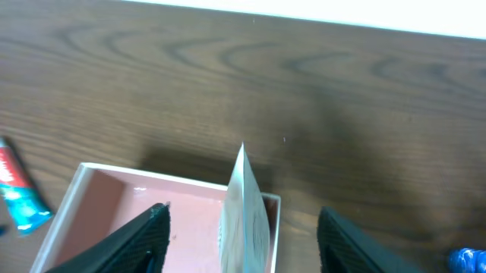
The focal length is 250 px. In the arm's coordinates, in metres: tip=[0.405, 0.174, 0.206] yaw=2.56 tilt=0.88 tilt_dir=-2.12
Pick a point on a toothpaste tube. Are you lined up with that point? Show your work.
Toothpaste tube: pixel (31, 213)
Going straight down, the gripper lands at: (247, 244)
Offset right in the image ≈ -0.258 m
Offset up in the image ≈ 0.029 m
Image right, in the arm's axes = (cos(yaw), sin(yaw)) = (cos(2.56), sin(2.56)) = (-0.836, 0.549)
Image up, in the arm's axes = (-sin(yaw), cos(yaw)) = (-0.549, -0.836)
Move = offset right * image right + offset up * image up = -0.258 * (-0.836, 0.549) + 0.029 * (-0.549, -0.836) = (0.200, -0.166) m
Target = tip + move = (0.405, 0.174) + (0.200, -0.166) = (0.605, 0.008) m
Distance to move = sqrt(0.200^2 + (-0.166)^2) = 0.260 m
Lined up (within 0.02 m)? 0.260 >= 0.02, so no
